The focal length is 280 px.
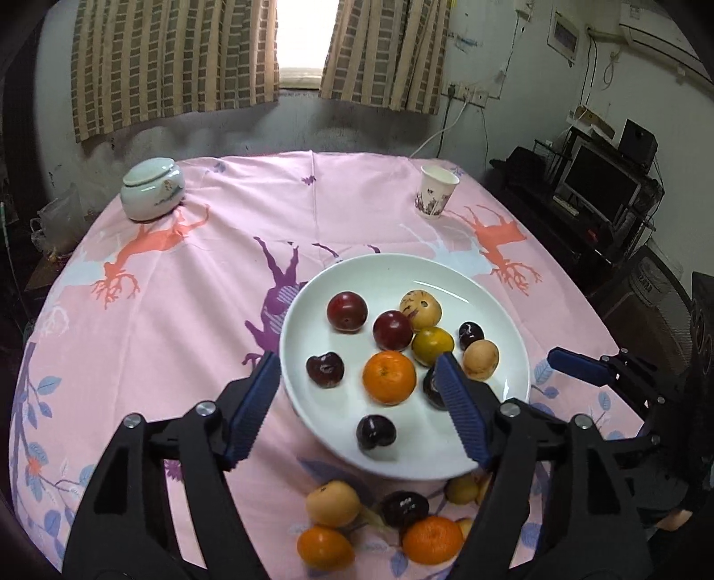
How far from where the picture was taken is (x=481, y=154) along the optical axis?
45.97 inches

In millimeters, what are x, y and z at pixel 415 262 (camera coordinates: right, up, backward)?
(73, 26, -336)

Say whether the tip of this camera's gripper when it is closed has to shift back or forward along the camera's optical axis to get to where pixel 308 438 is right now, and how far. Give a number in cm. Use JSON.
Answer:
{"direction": "forward", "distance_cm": 7.0}

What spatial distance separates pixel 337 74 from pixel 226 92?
39.0cm

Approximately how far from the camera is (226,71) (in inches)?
25.34

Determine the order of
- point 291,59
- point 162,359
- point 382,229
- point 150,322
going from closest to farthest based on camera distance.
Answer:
point 162,359, point 150,322, point 382,229, point 291,59

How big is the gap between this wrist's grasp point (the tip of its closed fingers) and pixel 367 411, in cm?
12.1

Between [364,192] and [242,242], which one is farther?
[364,192]

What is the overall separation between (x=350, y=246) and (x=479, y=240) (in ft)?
0.741

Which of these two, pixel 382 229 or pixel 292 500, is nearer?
pixel 292 500

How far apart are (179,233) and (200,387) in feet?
0.845

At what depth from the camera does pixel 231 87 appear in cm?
68.9

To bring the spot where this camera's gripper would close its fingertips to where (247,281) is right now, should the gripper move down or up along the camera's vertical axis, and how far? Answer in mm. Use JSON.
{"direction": "up", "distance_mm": 37}

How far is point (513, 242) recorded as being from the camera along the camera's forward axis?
0.444m

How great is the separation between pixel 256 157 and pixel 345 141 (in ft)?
1.904

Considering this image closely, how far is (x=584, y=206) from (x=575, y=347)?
128.9 centimetres

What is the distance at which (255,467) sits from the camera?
0.175 meters

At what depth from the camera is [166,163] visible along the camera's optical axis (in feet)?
1.241

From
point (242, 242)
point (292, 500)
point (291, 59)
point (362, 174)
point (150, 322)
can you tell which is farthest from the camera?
point (291, 59)

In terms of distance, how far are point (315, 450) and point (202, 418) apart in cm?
16.1

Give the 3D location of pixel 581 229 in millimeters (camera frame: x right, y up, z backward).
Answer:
(872, 210, -784)

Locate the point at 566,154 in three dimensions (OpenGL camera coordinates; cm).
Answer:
(114.5, 70.7, -104.9)

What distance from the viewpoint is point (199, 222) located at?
1.265 feet

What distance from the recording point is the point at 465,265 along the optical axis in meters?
0.388

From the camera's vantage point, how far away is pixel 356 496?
0.512ft

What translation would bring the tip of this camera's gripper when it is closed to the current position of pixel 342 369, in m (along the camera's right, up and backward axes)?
(-0.012, -0.039, -0.097)

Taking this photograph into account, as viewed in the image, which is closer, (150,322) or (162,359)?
(162,359)
